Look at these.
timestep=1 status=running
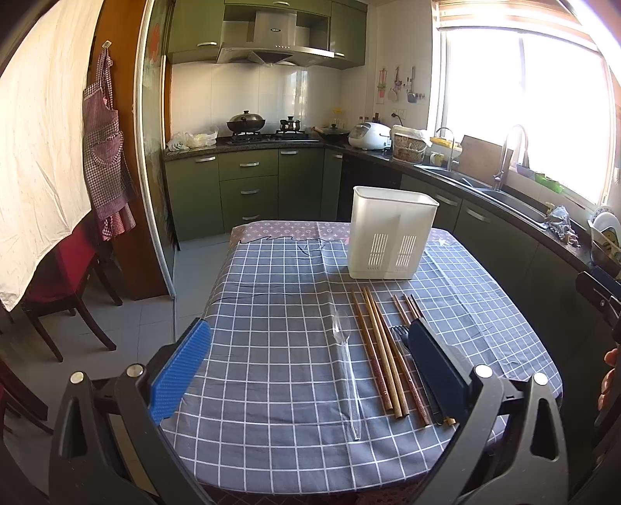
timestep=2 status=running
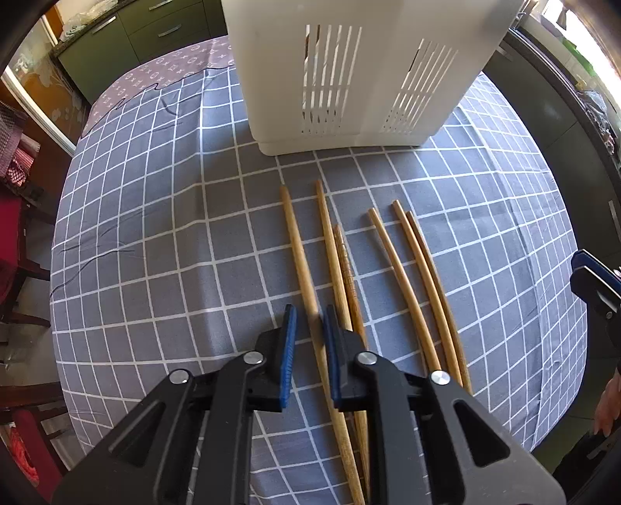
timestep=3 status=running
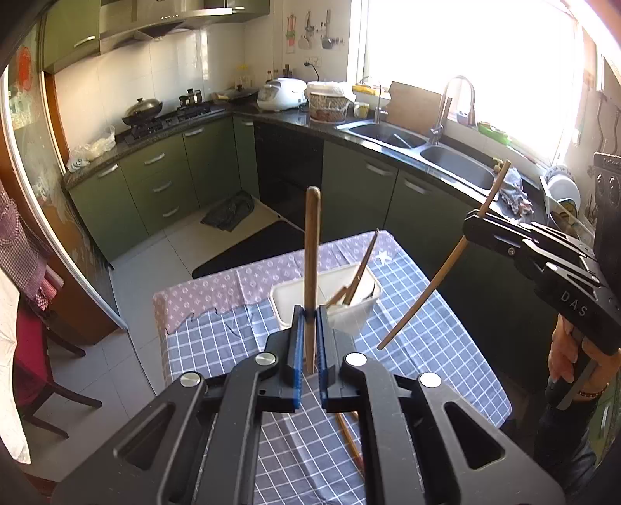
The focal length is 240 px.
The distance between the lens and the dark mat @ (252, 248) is 1603mm.
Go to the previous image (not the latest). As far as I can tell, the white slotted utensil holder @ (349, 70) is 88mm from the camera.
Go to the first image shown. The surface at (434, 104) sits 1387mm from the camera.
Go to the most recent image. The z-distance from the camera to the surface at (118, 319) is 1028mm.
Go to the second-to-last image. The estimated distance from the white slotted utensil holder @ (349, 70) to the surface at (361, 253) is 102mm.
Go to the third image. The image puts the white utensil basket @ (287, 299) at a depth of 321mm.
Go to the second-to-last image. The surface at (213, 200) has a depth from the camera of 145mm.
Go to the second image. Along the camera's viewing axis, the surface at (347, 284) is 135mm out.
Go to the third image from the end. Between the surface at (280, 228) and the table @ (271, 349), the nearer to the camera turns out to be the table @ (271, 349).
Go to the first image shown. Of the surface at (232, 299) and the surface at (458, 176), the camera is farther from the surface at (458, 176).
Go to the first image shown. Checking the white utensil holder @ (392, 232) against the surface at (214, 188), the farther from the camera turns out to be the surface at (214, 188).
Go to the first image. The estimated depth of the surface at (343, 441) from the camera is 191mm.
